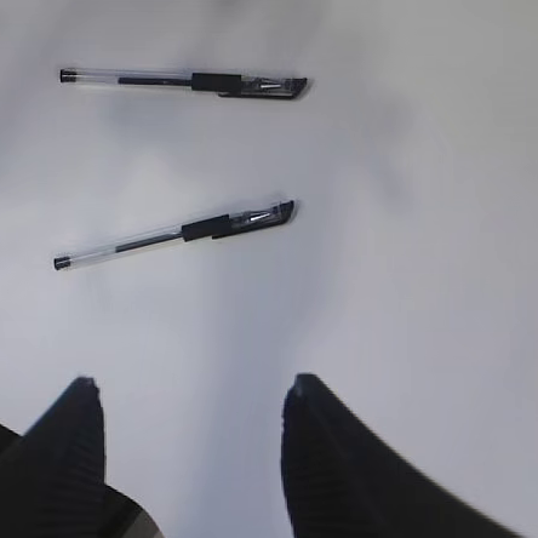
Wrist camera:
forward gap from the gripper tips along the gripper's axis to the pen seen at (229,224) (centimetres): 23.2
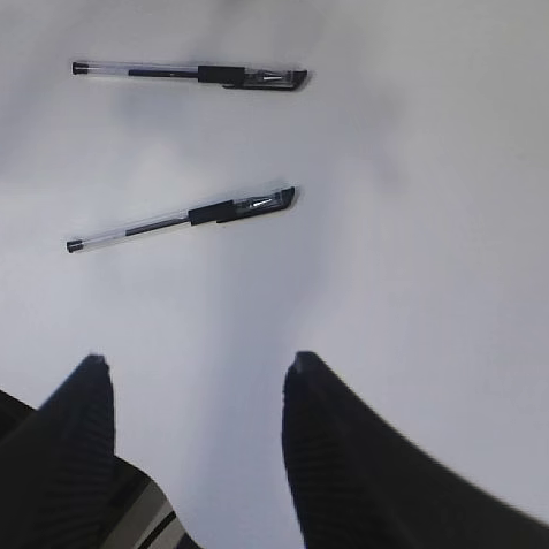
forward gap from the gripper tips along the gripper's axis to the pen seen at (233,210) (centimetres): 23.3
